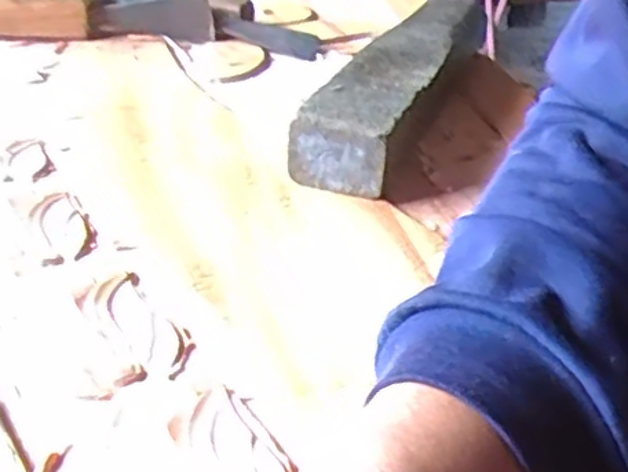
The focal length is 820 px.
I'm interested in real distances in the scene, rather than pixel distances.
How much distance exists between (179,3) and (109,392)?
0.377 m

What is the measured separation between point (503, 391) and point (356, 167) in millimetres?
234

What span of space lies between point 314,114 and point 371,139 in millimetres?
33

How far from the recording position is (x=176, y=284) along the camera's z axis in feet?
1.225

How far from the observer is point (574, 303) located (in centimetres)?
23.4

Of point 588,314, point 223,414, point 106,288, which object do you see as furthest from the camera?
point 106,288

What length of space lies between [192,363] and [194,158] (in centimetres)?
17.5

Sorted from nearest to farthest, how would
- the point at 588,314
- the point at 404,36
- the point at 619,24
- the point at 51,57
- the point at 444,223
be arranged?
the point at 588,314, the point at 619,24, the point at 444,223, the point at 404,36, the point at 51,57

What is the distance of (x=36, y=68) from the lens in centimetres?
58.3

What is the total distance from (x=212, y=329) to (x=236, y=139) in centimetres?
16.7

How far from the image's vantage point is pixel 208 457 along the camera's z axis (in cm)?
28.7

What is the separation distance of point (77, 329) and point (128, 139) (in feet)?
0.575

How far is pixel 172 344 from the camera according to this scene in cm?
33.6

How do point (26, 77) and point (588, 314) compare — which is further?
point (26, 77)

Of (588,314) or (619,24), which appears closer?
(588,314)

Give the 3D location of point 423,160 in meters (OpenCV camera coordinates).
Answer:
(0.065, -0.045, 0.486)

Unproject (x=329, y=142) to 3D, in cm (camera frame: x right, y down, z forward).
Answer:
(0.8, -4.9, 42.8)

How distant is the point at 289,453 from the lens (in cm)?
29.0

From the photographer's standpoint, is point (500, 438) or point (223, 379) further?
point (223, 379)

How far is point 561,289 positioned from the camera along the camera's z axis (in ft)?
0.783

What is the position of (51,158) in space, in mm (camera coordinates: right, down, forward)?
(-148, -44, 474)

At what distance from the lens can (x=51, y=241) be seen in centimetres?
39.9

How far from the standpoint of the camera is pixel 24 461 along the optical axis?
0.931ft
